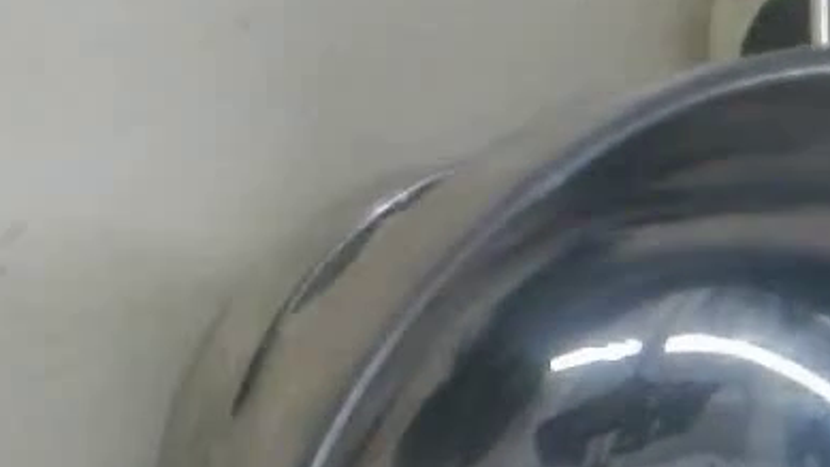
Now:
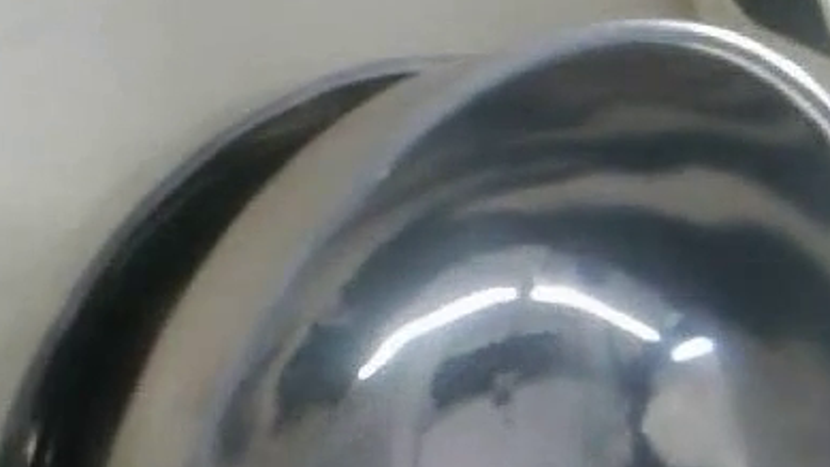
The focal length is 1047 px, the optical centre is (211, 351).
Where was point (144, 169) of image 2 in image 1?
[282, 221]
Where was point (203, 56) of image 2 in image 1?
[339, 133]
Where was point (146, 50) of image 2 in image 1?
[293, 123]
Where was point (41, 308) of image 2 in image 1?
[190, 328]
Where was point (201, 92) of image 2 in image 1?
[334, 162]
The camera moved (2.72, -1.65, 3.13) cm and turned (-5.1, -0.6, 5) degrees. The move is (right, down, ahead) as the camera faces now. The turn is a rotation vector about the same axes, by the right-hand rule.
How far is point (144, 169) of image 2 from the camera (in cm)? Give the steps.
Same point in image 1: (282, 221)
Lens distortion: small
Corrected for the turn = (282, 221) rotated by (5.1, 0.6, -5) degrees = (278, 119)
Shift in x = 278 - 144 = 134 px
Pixels from centre = 278 - 211 = 67 px
Depth = (focal length * move right - pixels from centre * move ahead) / shift = (1047 * 2.72 - 67 * 3.13) / 134 = (2847.84 - 209.71) / 134 = 2638.13 / 134 = 19.7 cm
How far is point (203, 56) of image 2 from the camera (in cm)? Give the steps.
Same point in image 1: (339, 133)
Lens distortion: small
Corrected for the turn = (339, 133) rotated by (5.1, 0.6, -5) degrees = (329, 22)
Shift in x = 329 - 203 = 126 px
Pixels from centre = 329 - 211 = 118 px
Depth = (focal length * move right - pixels from centre * move ahead) / shift = (1047 * 2.72 - 118 * 3.13) / 126 = (2847.84 - 369.34) / 126 = 2478.5 / 126 = 19.7 cm
